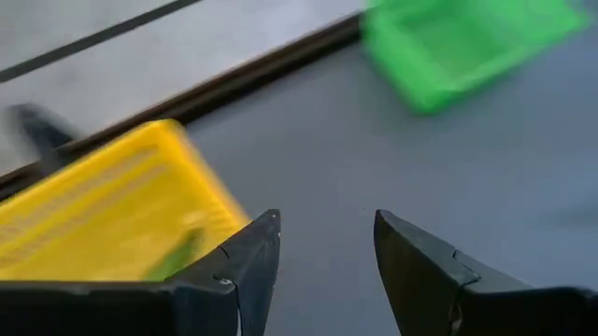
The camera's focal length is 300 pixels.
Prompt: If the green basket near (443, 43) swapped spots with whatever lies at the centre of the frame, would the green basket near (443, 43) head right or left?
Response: Left

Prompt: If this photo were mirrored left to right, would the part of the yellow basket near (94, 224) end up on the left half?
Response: No

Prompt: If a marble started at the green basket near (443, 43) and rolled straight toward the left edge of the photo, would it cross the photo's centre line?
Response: Yes

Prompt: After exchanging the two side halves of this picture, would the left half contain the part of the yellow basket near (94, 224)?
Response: No

